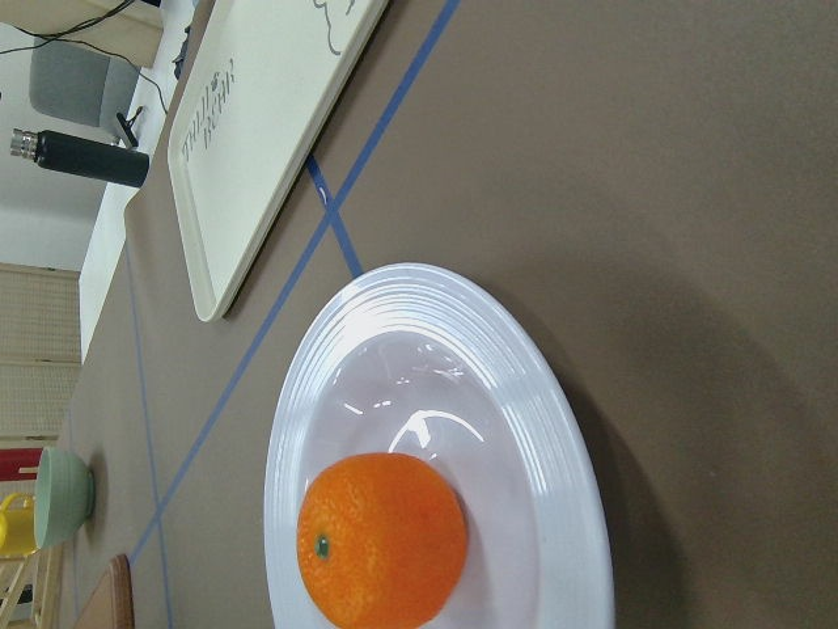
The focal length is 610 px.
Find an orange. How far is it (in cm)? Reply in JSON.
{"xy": [382, 523], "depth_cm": 22.6}
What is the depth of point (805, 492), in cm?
16.3
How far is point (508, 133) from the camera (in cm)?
26.4
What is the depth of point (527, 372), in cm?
19.8
